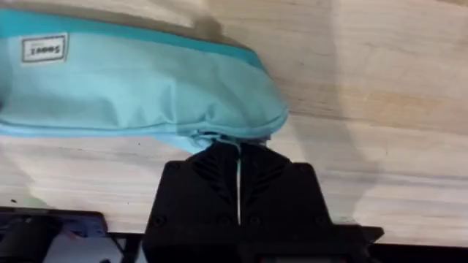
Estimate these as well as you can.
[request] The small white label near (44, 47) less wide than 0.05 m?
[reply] Yes.
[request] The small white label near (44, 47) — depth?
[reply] The distance from the camera to the small white label near (44, 47) is 190 mm.
